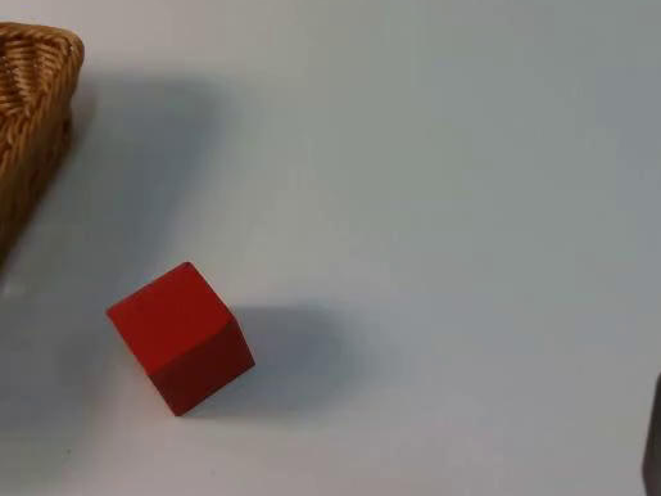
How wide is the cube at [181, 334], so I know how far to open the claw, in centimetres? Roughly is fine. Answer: around 5 cm
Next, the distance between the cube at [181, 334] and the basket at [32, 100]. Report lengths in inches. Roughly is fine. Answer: around 10 in
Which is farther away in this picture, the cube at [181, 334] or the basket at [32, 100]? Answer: the basket
